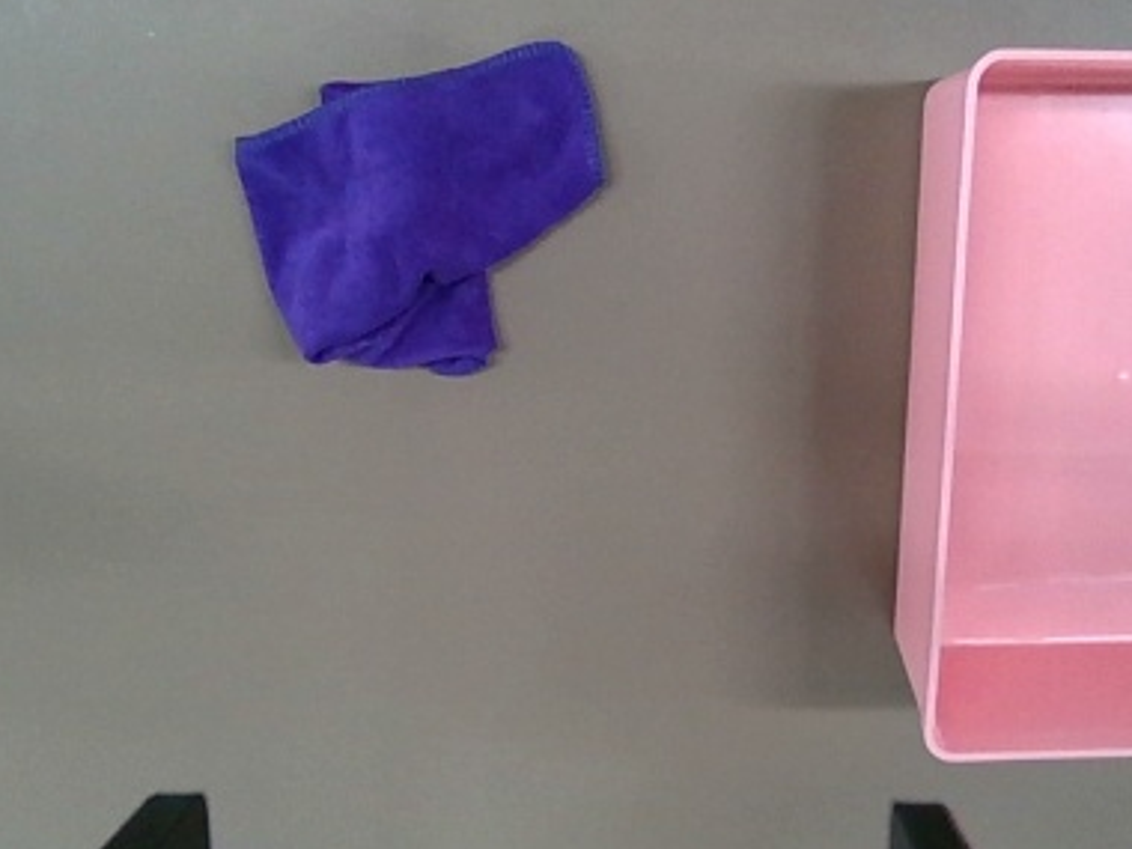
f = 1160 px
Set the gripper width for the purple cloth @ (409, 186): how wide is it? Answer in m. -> 0.166 metres or so.
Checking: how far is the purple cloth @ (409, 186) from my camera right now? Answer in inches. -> Looks like 21.5 inches.
